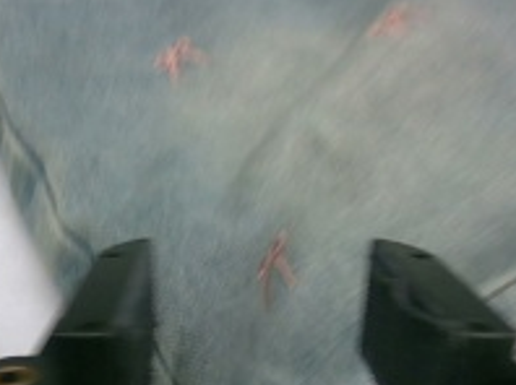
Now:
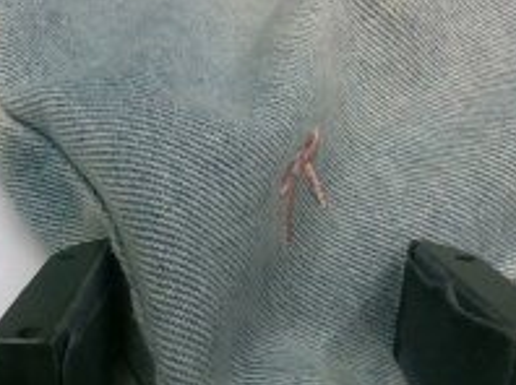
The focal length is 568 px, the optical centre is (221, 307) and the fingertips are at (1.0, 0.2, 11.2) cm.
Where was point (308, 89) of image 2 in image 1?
[277, 206]
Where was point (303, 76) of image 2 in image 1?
[273, 197]
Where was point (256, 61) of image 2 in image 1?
[238, 188]
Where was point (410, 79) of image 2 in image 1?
[351, 197]
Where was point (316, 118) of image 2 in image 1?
[283, 226]
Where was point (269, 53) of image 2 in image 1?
[248, 182]
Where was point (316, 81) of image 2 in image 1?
[282, 201]
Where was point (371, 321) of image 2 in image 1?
[335, 365]
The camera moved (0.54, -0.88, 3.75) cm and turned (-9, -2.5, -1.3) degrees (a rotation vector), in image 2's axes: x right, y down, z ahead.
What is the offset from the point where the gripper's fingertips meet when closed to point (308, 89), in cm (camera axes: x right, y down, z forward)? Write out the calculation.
Match in image 1: (277, 206)
Lens distortion: small
Without the rotation = (277, 206) rotated by (9, 2.5, 1.3) degrees = (309, 111)
Shift in y = 111 - 89 = 22 px
Pixels from centre = 111 - 307 = -196 px
Depth = (focal length * move down - pixels from centre * move ahead) / shift = (568 * (-0.88) - (-196) * 3.75) / 22 = (-499.84 - (-735)) / 22 = 235.16 / 22 = 10.7 cm
Right of the camera = (x - centre x) * depth / focal length = (308 - 221) * 10.7 / 568 = 1.6 cm
Down from the camera = (y - centre y) * depth / focal length = (89 - 307) * 10.7 / 568 = -4.1 cm
Offset = (right, down, depth) - fingertips = (1.6, -4.1, 10.7) - (1.0, 0.2, 11.2) = (0.6, -4.3, -0.5) cm
Between the fingers? no
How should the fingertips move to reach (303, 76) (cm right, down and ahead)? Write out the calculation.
Match in image 1: (273, 197)
Lens distortion: small
Without the rotation = (273, 197) rotated by (9, 2.5, 1.3) degrees = (305, 101)
Shift in y = 101 - 76 = 25 px
Pixels from centre = 101 - 307 = -206 px
Depth = (focal length * move down - pixels from centre * move ahead) / shift = (568 * (-0.88) - (-206) * 3.75) / 25 = (-499.84 - (-772.5)) / 25 = 272.66 / 25 = 10.9 cm
Right of the camera = (x - centre x) * depth / focal length = (303 - 221) * 10.9 / 568 = 1.6 cm
Down from the camera = (y - centre y) * depth / focal length = (76 - 307) * 10.9 / 568 = -4.4 cm
Offset = (right, down, depth) - fingertips = (1.6, -4.4, 10.9) - (1.0, 0.2, 11.2) = (0.6, -4.6, -0.3) cm
Between the fingers? no
